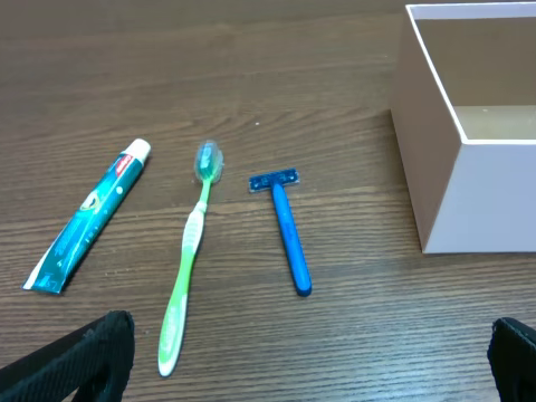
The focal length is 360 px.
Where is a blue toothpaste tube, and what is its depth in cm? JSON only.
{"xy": [59, 261], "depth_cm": 25.0}
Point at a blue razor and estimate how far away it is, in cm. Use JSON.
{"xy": [273, 180], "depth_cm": 30.6}
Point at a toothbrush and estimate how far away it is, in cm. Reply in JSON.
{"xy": [208, 161], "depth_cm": 30.5}
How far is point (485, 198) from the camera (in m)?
0.224
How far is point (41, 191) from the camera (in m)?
0.313
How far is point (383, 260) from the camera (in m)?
0.257
